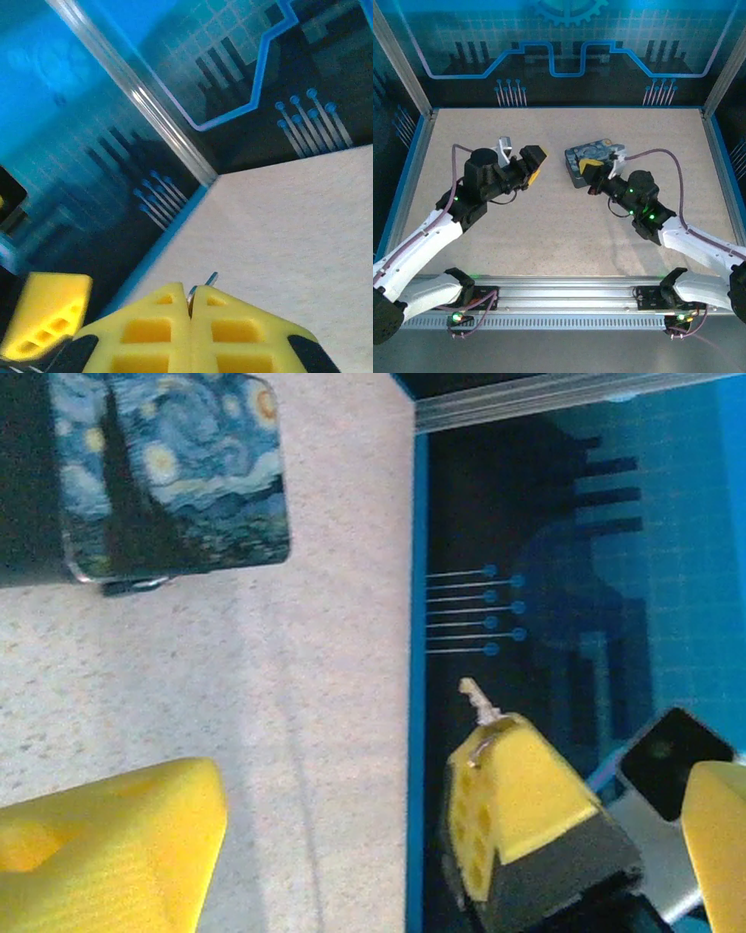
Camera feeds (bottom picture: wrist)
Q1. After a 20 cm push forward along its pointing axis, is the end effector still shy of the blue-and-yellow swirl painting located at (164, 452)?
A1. Yes.

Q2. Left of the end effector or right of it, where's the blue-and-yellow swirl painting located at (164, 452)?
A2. Left.

